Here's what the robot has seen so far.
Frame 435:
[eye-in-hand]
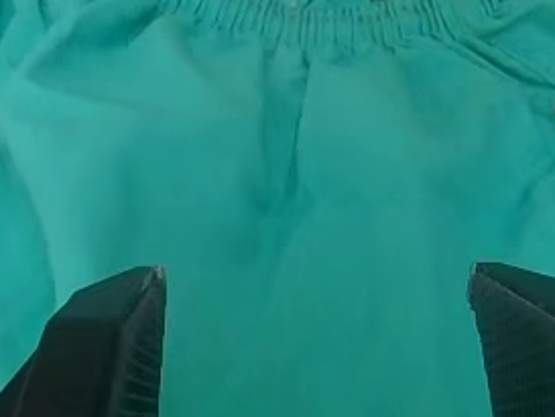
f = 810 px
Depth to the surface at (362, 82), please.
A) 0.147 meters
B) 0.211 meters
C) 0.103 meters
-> B)
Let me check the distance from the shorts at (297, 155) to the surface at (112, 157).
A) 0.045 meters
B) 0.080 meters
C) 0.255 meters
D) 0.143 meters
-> A)
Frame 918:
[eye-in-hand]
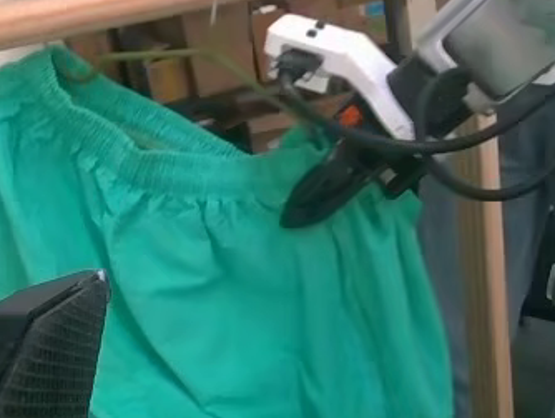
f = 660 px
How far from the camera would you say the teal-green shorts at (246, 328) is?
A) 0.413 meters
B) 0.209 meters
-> A)
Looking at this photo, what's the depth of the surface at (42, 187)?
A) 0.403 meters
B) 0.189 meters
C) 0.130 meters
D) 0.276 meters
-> A)
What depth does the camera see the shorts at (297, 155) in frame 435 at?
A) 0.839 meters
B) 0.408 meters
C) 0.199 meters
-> C)
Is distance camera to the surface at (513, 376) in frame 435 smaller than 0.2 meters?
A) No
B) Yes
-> B)
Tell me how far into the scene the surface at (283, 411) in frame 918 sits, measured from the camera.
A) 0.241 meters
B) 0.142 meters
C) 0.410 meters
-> C)
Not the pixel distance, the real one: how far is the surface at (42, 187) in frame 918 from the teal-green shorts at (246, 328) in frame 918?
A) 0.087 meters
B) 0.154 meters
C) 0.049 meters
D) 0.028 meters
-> B)
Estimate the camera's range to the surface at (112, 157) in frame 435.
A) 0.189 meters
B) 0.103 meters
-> A)
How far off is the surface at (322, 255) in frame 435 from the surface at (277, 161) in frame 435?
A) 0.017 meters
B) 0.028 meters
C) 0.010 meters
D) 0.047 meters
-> B)
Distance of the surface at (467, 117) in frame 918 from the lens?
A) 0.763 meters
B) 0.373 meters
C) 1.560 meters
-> B)
